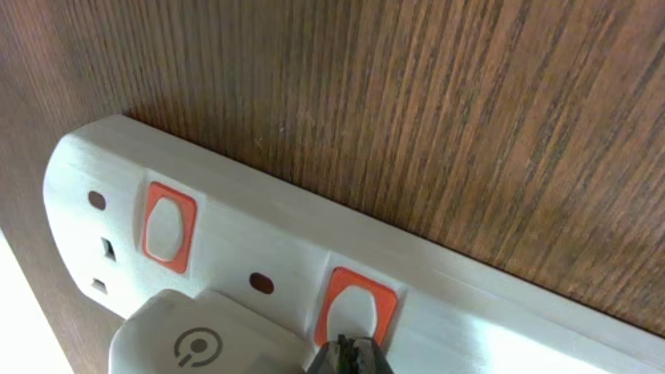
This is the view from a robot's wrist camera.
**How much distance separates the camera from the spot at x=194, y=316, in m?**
0.094m

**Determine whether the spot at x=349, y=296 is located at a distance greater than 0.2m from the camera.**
no

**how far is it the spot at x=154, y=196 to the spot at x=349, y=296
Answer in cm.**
5.7cm

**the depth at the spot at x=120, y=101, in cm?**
13.5cm

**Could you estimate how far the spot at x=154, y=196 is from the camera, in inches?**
4.4in

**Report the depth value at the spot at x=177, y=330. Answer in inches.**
3.6in

